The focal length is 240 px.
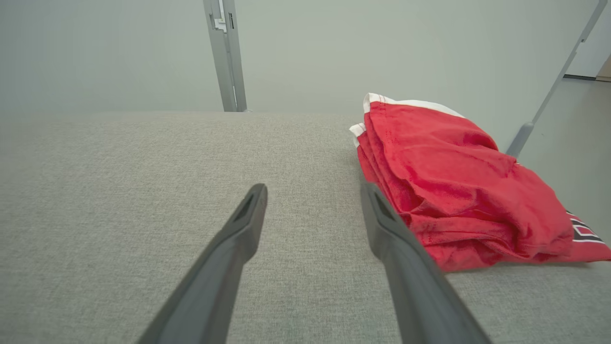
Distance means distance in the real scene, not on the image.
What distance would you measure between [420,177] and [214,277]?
0.172m

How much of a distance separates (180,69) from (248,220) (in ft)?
2.451

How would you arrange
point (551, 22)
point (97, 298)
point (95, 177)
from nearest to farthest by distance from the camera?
point (97, 298) → point (95, 177) → point (551, 22)

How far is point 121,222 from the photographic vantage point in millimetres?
209

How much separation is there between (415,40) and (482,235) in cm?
63.3

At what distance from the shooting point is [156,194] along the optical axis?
23.8 centimetres

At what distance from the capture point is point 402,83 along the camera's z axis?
2.289ft

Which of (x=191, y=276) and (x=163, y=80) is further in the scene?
(x=163, y=80)

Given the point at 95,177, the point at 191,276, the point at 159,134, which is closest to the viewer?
the point at 191,276

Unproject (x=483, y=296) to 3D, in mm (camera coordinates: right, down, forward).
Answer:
(133, 94, 175)

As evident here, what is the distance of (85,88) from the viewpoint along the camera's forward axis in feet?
2.292

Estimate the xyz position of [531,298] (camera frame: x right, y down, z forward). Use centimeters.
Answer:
(17.3, 9.7, 17.5)

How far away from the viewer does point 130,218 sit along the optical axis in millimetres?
214

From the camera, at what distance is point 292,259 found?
191mm

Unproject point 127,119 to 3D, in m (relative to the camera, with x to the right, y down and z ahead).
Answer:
(-0.304, -0.089, 0.390)

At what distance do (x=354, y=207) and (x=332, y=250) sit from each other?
0.055 m

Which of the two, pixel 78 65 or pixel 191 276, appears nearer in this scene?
pixel 191 276

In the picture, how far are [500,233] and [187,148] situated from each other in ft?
1.105

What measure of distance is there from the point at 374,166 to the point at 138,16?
0.732 metres

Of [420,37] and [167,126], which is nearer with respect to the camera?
[167,126]

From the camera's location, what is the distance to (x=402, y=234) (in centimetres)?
7.8

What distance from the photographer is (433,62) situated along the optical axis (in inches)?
26.00

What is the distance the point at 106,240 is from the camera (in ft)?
0.639
